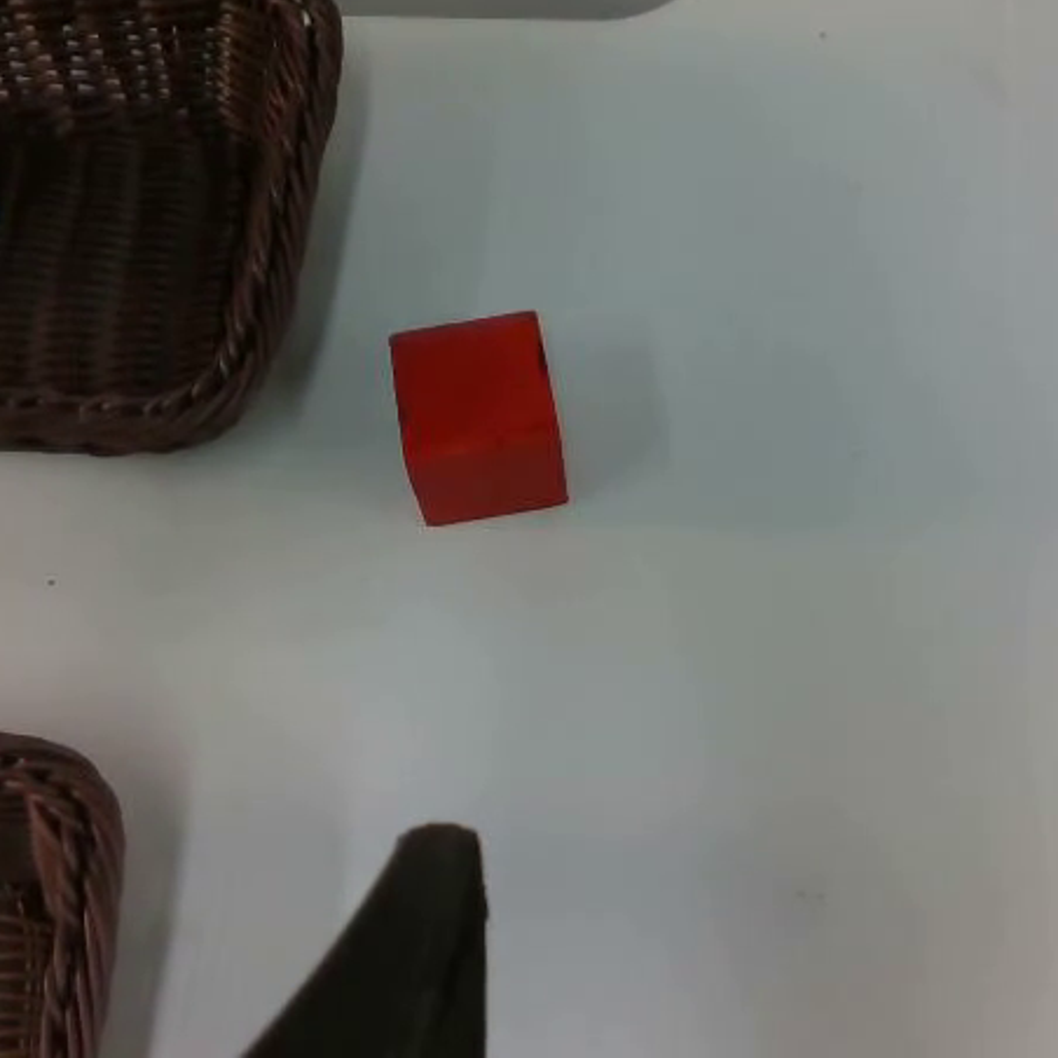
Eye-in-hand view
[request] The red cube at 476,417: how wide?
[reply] ~4.9 centimetres.
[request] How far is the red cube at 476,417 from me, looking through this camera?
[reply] ~44.6 centimetres.
